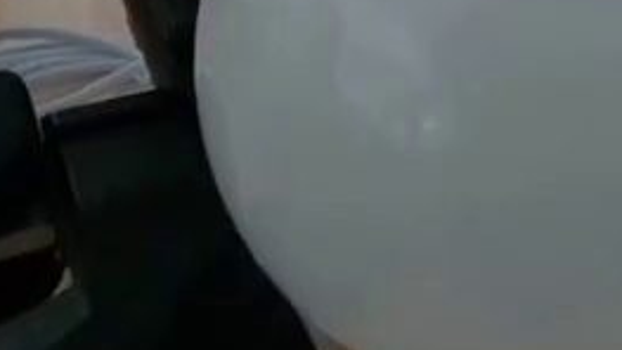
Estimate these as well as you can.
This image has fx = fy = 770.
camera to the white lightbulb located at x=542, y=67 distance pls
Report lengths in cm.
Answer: roughly 5.6 centimeters
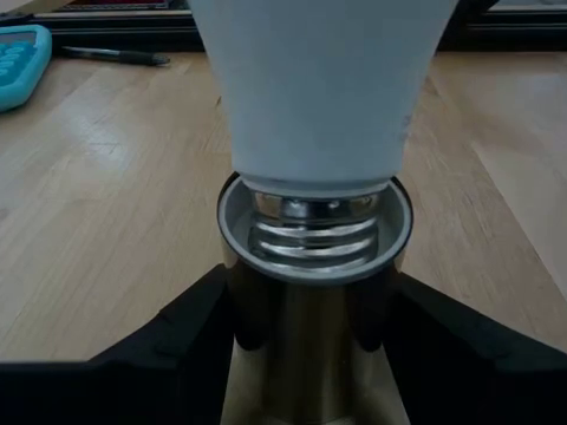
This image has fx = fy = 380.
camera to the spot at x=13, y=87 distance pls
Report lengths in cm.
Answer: roughly 28.3 centimeters
